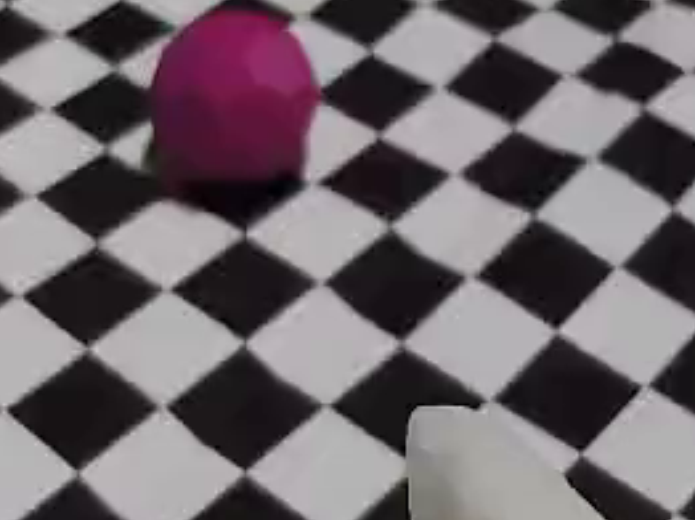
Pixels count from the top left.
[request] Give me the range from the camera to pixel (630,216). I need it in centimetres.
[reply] 28.4 cm
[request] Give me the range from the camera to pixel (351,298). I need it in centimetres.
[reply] 27.0 cm
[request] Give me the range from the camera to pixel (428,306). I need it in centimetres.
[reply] 26.9 cm
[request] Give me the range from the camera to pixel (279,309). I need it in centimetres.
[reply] 26.9 cm
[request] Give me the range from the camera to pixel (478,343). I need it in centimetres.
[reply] 26.3 cm
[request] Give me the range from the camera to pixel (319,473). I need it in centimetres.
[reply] 24.2 cm
